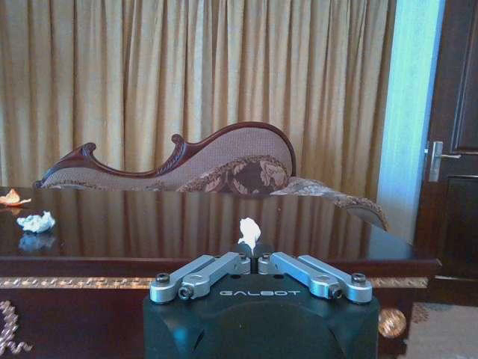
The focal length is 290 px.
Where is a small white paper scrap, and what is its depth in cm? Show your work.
Location: (35, 224)
Endpoints: (34, 214), (38, 233)
Span in the image = √((38 - 34)² + (233 - 214)²) = 19 px
True span ≈ 2.8 cm
Distance = focal length · true span / span in the image = 290 · 2.8 / 19 = 42.7 cm
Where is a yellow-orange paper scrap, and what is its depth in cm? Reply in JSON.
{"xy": [13, 201], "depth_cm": 57.5}
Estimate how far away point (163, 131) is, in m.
2.447
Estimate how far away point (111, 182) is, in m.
1.837
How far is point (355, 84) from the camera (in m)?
2.587
